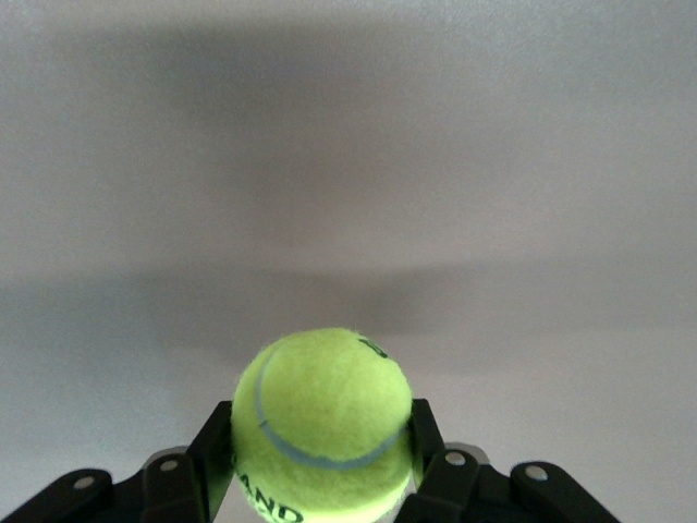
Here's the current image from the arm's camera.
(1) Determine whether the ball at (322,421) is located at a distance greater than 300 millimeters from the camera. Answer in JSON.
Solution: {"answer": false}
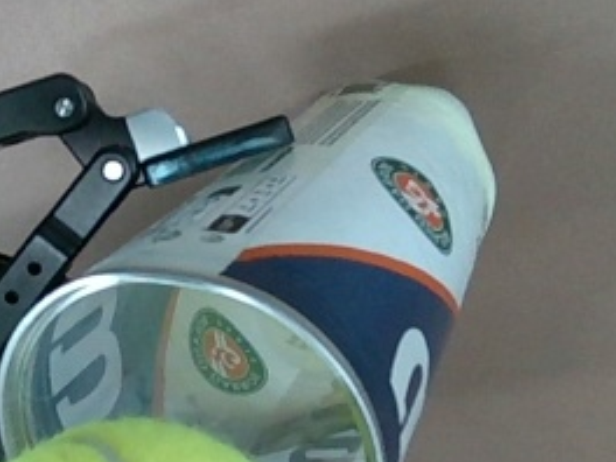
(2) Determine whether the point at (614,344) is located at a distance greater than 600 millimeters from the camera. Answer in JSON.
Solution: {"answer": false}
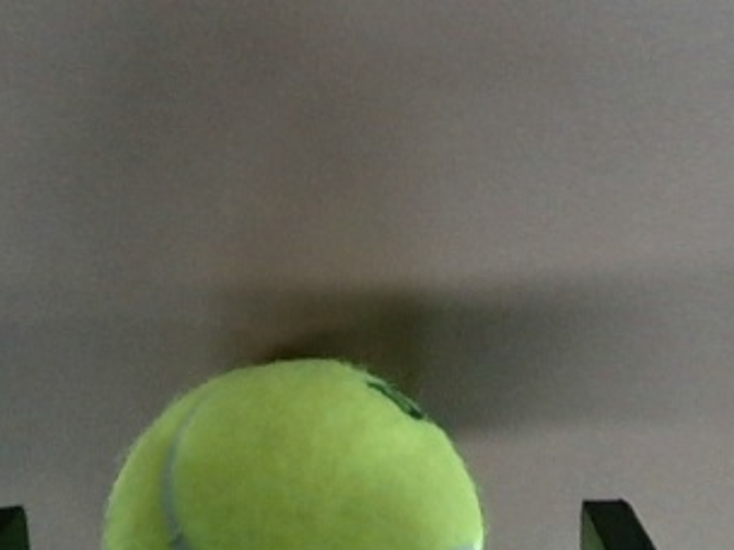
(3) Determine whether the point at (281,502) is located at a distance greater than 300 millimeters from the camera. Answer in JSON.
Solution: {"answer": false}
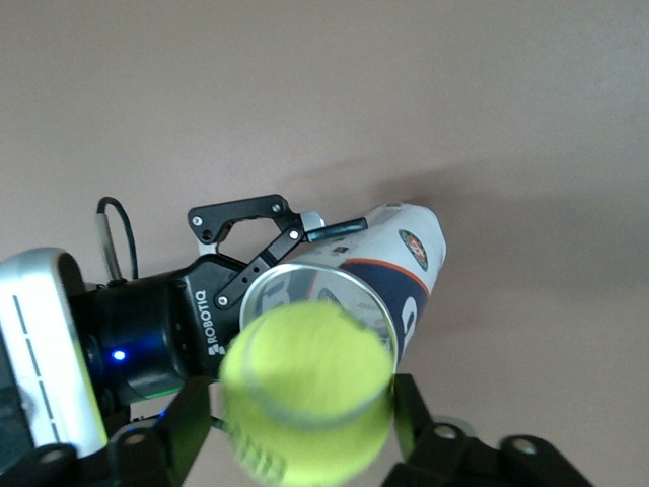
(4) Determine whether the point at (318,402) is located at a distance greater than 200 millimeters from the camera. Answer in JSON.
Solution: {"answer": false}
